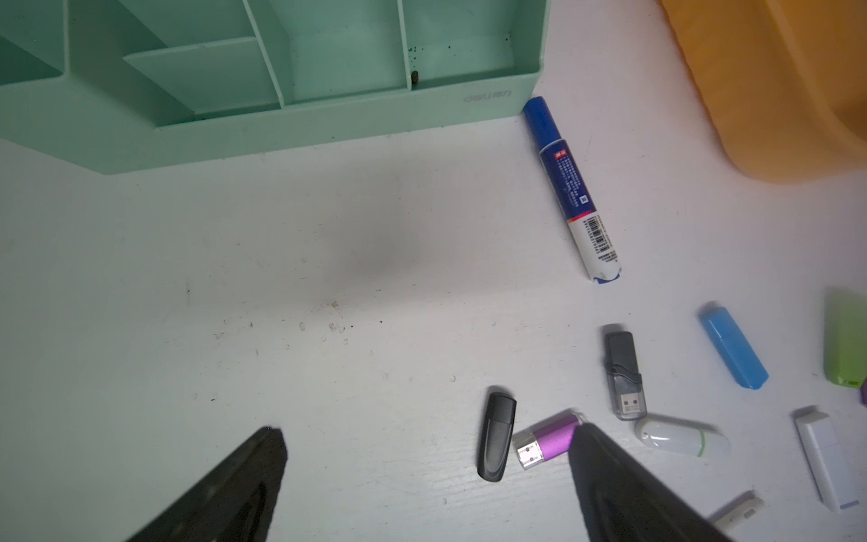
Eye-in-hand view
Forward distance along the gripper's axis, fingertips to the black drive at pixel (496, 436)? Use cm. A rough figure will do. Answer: Approximately 7 centimeters.
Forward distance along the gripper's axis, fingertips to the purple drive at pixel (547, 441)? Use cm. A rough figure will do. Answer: Approximately 7 centimeters.
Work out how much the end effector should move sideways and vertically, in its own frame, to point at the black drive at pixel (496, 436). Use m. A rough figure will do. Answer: Shift 0.04 meters right and 0.10 meters down.
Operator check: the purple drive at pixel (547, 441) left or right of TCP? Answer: That's right.
